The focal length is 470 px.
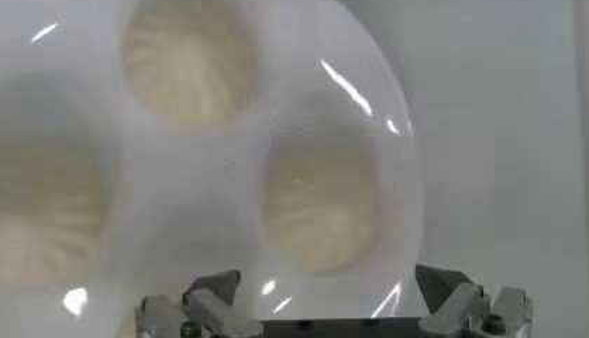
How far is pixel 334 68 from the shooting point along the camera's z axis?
0.327 metres

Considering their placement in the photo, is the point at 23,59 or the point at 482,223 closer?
the point at 23,59

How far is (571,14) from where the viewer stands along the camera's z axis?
40.9 cm

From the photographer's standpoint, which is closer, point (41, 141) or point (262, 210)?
point (41, 141)

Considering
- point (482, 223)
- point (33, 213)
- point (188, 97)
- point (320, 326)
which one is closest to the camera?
point (320, 326)

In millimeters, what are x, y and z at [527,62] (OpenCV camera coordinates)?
(201, -92, 391)

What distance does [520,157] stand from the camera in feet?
1.257

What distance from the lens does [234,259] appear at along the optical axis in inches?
12.09

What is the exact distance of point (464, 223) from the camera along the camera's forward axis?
36.2 centimetres

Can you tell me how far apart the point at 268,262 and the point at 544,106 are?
0.903ft

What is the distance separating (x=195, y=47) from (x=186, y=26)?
15 millimetres

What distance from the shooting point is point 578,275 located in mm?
394

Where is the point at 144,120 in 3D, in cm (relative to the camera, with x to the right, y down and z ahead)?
(-9.4, -3.0, 29.6)

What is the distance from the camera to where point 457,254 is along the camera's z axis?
35.9 centimetres

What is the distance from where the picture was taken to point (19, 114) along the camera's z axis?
273 millimetres

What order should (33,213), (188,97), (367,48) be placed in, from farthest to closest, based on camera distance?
1. (367,48)
2. (188,97)
3. (33,213)

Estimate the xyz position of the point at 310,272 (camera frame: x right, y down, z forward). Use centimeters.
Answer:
(1.1, 7.2, 32.0)

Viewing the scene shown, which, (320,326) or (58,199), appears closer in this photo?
(320,326)

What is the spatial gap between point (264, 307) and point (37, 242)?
0.141m

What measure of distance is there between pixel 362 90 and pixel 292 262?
130 millimetres

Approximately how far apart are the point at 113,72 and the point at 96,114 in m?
0.028

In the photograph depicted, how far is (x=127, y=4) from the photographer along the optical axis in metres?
0.289

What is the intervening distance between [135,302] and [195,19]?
0.176 metres
